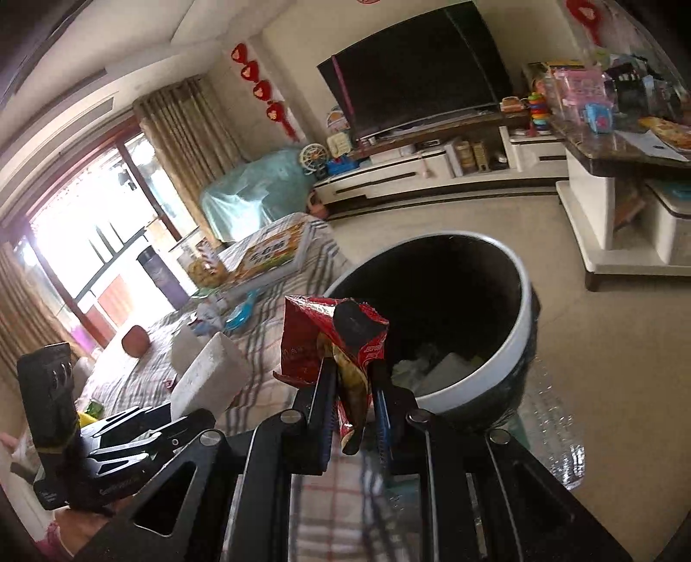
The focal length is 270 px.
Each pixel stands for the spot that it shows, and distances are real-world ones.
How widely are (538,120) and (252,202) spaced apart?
1.903m

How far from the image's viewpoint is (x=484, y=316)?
0.821ft

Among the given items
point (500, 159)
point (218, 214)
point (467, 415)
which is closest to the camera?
point (467, 415)

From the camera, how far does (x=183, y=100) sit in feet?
5.627

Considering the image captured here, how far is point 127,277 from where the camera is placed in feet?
8.075

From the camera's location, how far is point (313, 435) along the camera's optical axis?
71mm

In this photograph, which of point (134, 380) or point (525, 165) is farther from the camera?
point (525, 165)

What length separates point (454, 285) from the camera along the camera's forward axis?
0.908 ft

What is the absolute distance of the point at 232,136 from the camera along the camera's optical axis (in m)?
2.255

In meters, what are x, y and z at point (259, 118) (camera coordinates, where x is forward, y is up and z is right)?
(2.002, 1.691, -0.860)

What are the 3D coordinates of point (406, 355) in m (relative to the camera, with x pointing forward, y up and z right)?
(0.290, -0.065, 0.064)

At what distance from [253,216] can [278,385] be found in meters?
1.882

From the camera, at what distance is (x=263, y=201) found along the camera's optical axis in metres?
1.759

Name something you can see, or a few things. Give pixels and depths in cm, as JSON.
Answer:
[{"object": "red snack wrapper", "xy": [333, 342], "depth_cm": 11.4}, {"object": "trash bin", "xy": [525, 329], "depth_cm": 14.0}]

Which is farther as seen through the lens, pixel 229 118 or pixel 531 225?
pixel 229 118

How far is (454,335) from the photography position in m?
0.293

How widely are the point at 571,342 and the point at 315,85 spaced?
7.396 feet

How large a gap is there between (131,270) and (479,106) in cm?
381.6
